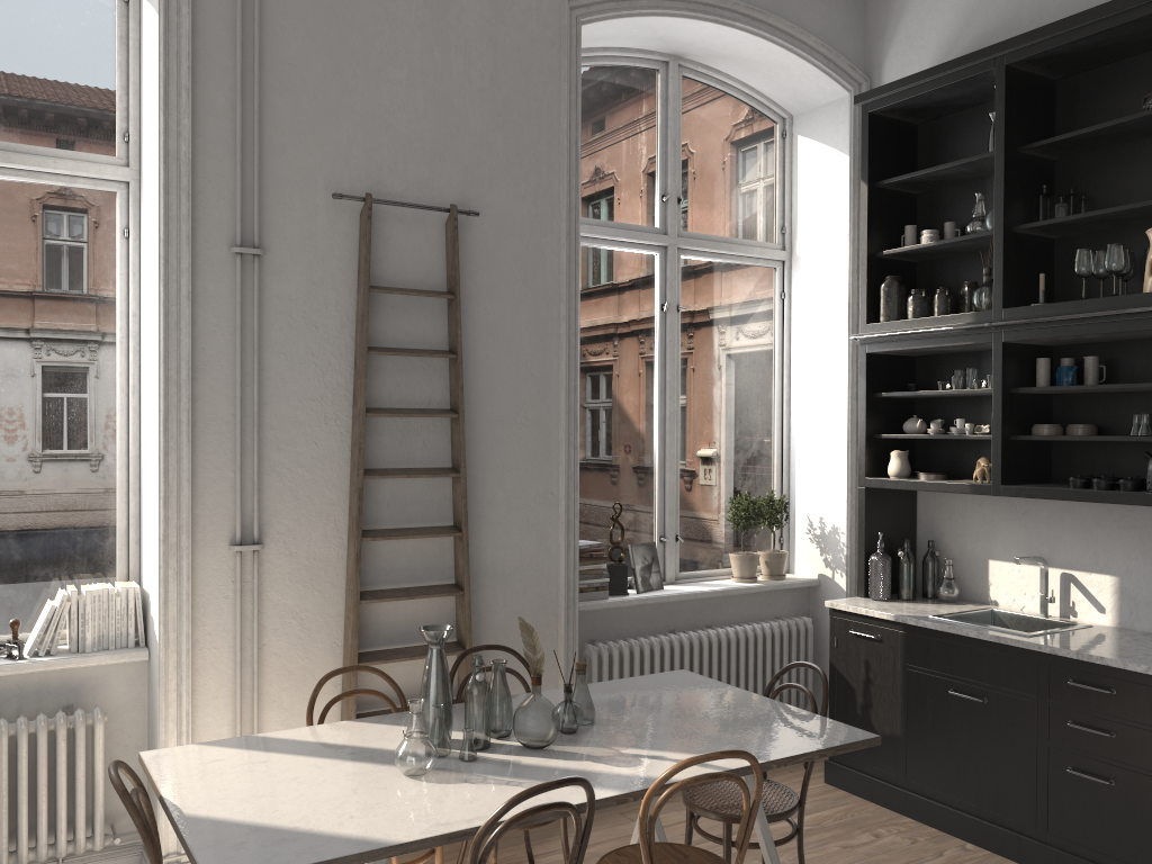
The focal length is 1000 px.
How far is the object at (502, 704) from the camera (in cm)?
339.4
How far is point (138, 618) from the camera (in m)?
4.043
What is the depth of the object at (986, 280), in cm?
466.5
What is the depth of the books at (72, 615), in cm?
395.9
